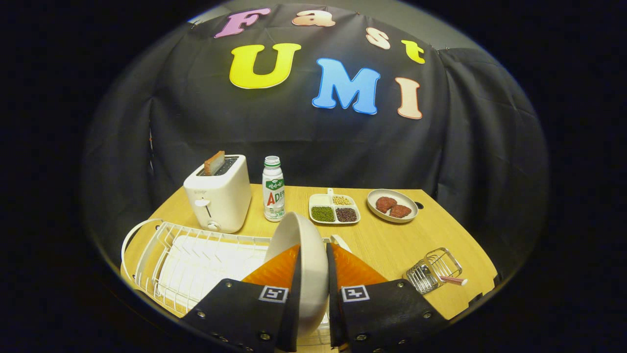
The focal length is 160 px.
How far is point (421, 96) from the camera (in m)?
0.67
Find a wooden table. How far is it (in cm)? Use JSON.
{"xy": [392, 240], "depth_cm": 39.0}
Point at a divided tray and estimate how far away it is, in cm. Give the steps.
Pixel: (334, 208)
Endpoints: (308, 206), (357, 207)
Apparent size = √((357 - 308)² + (207 - 206)²) = 49 px
Actual size ≈ 16.4 cm
Distance = focal length · actual size / apparent size = 160 · 16.4 / 49 = 53.6 cm
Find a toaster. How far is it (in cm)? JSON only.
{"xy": [219, 193], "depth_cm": 28.0}
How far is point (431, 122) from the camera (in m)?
0.73
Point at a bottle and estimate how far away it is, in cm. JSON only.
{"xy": [273, 189], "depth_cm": 36.1}
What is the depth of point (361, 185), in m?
0.85
